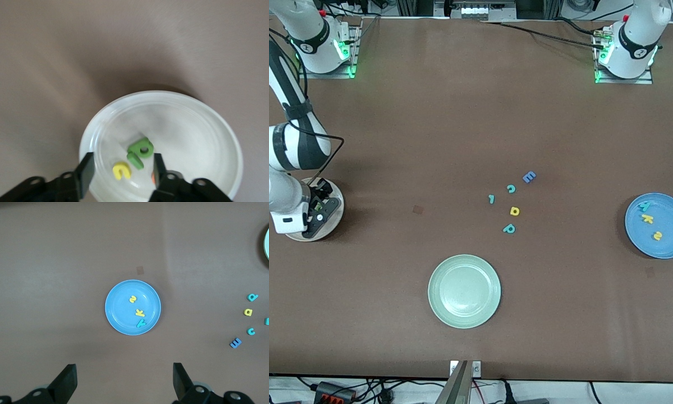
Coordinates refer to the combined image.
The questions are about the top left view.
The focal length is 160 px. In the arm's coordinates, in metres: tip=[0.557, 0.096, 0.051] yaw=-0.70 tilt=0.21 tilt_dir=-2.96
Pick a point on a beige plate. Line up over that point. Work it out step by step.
Beige plate: pixel (168, 139)
Where the gripper would land: (132, 135)
Gap right in the image ≈ 0.047 m
Gap up in the image ≈ -0.003 m
Image right, in the arm's axes = (cos(yaw), sin(yaw)) = (cos(-0.70), sin(-0.70)) = (0.765, -0.644)
Image up, in the arm's axes = (-sin(yaw), cos(yaw)) = (0.644, 0.765)
Move = gap right * image right + gap up * image up = 0.047 * (0.765, -0.644) + (-0.003) * (0.644, 0.765) = (0.034, -0.033) m
New position = tip + move = (0.557, 0.096) + (0.034, -0.033) = (0.591, 0.063) m
Distance to move = sqrt(0.034^2 + (-0.033)^2) = 0.047 m
Already lined up (within 0.02 m)? 0.047 >= 0.02, so no
